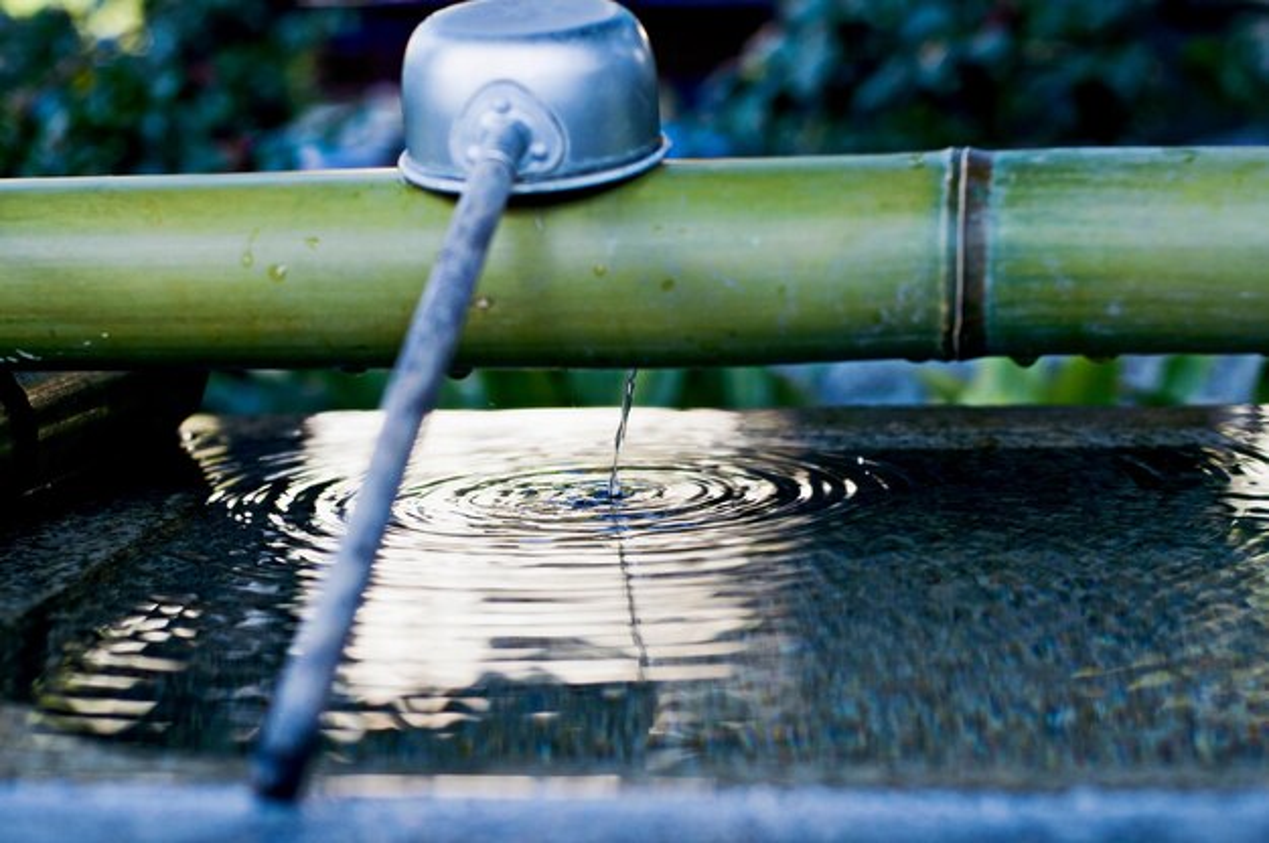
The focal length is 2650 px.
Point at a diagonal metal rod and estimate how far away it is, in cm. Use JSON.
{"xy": [386, 471], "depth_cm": 100.2}
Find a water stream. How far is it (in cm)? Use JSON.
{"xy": [621, 434], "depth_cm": 143.4}
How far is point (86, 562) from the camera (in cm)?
124.5
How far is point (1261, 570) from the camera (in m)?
1.181
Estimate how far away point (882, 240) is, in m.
1.184
